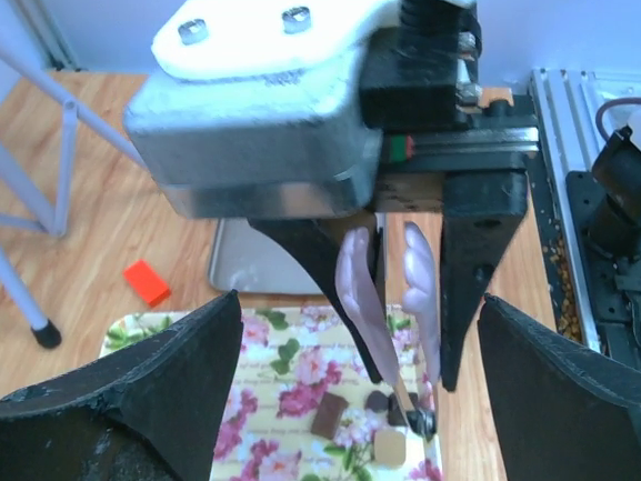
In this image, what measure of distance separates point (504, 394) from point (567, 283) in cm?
43.0

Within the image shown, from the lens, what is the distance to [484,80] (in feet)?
2.33

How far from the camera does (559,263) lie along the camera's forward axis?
50.1cm

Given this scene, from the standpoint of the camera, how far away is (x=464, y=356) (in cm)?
43.9

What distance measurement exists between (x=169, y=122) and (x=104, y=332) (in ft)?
1.47

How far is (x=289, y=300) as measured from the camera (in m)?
0.49

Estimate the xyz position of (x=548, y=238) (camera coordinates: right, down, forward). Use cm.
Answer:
(25.6, -0.3, 51.9)

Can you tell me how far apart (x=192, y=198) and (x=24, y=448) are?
0.05 metres

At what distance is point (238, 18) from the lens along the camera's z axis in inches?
3.62

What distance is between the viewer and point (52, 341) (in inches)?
18.41

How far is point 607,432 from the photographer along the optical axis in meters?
0.07

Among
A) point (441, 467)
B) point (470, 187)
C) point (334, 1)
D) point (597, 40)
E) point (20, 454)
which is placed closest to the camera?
point (20, 454)

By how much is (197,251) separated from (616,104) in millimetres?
572

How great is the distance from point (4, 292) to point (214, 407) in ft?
1.60

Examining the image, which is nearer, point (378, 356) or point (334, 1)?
point (334, 1)

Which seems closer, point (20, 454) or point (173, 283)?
point (20, 454)

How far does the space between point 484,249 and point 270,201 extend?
0.08m

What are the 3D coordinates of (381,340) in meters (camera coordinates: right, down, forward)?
(0.025, 0.041, 0.195)

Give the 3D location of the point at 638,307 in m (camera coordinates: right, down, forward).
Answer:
(0.311, 0.065, 0.441)

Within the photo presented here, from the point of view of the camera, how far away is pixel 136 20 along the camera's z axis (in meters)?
0.72

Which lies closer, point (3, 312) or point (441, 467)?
point (441, 467)

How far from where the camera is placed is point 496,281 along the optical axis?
0.48m

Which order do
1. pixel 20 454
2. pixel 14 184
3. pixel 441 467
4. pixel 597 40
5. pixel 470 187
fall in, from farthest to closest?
pixel 597 40 → pixel 14 184 → pixel 441 467 → pixel 470 187 → pixel 20 454
